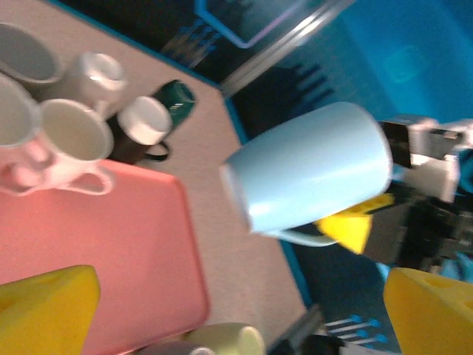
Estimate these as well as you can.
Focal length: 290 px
Q1. Which item is closer to the fingertips of the robot's gripper, the white mug near x=77, y=140 or the blue mug near x=324, y=162?
A1. The blue mug.

Q2. Which way, left or right, should the pink tray near x=131, y=232 be dragged across the image to reach the blue mug near x=324, y=162?
A2. Right.

Q3. The blue mug near x=324, y=162 stays put; to reach it, must the pink tray near x=131, y=232 move farther from the camera or closer to it?
A3. Closer.

Q4. Looking at the frame, which way is the blue mug near x=324, y=162 from the pink tray near x=131, y=232, up or down?
A4. Up.

